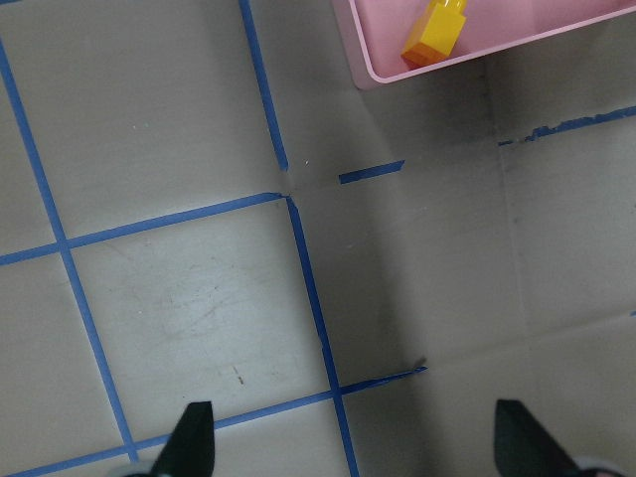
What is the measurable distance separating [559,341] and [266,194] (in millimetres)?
397

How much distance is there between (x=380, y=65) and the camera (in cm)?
48.2

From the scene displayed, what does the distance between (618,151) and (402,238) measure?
272mm

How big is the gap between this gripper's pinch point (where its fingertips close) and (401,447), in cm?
45.6

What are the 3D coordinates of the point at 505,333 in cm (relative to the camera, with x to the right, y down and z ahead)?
(22.2, 11.2, 55.3)

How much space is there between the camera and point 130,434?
1.710 ft

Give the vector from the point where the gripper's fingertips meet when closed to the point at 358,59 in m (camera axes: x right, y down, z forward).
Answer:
(0.023, -0.230, 0.279)

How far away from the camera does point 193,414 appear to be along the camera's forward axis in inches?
5.26

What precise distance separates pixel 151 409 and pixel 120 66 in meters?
0.370

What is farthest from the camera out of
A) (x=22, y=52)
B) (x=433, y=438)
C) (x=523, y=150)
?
(x=433, y=438)

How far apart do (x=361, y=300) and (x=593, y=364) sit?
1.018ft

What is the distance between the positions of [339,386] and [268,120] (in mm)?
311

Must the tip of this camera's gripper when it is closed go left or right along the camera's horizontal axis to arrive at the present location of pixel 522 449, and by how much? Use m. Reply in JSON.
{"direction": "right", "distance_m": 0.042}

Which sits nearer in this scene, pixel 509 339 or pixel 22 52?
pixel 22 52

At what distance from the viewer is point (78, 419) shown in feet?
1.679

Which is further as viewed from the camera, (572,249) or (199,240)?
(572,249)

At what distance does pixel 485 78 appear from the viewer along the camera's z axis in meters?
0.500

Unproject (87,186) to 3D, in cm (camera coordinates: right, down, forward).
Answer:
(-23.9, -5.6, 47.3)

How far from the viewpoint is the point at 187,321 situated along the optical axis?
50.8 cm

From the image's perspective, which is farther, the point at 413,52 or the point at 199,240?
the point at 199,240

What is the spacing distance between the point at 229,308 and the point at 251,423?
0.142 metres

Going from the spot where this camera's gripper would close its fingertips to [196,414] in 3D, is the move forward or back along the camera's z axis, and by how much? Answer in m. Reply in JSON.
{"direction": "back", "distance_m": 0.027}

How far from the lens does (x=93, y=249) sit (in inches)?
19.05

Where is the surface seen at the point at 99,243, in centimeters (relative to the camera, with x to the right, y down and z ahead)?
(-23.2, 0.4, 48.4)

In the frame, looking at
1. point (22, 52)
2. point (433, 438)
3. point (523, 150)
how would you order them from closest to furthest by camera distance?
point (22, 52) < point (523, 150) < point (433, 438)

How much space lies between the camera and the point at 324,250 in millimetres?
512

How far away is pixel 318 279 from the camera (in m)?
0.517
